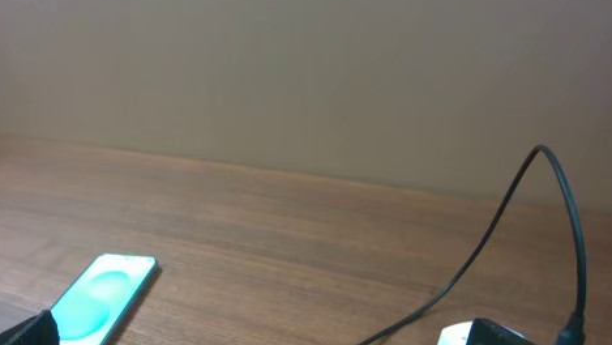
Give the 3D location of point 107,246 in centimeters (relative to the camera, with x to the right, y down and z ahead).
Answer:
(-22.4, 8.3, 45.5)

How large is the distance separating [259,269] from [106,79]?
46.9 cm

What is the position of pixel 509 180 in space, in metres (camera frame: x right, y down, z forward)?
(0.265, 0.012, 0.584)

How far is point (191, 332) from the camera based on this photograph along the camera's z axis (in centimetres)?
34.4

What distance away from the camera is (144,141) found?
2.353 ft

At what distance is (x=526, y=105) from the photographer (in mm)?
545

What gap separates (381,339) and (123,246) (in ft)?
0.958

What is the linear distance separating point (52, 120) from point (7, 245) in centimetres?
38.4

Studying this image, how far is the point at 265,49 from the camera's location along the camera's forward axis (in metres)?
0.599

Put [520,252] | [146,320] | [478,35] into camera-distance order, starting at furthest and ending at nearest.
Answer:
[478,35], [520,252], [146,320]

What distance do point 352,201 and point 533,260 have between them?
0.700ft

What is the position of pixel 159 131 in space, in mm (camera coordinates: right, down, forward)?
(-249, -70, 700)

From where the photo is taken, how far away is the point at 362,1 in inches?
21.48

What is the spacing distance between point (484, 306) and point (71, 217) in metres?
0.478

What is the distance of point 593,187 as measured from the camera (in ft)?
1.837

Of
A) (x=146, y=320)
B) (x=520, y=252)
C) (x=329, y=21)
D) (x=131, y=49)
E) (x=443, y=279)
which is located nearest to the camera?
(x=146, y=320)

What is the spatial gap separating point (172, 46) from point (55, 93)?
0.275 m

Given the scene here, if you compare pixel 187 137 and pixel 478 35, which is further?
pixel 187 137

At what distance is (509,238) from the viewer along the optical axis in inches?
19.88

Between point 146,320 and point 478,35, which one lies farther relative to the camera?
point 478,35

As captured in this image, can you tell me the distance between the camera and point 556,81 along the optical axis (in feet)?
1.730

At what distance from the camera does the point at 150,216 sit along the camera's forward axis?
521 millimetres

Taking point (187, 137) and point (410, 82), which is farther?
point (187, 137)
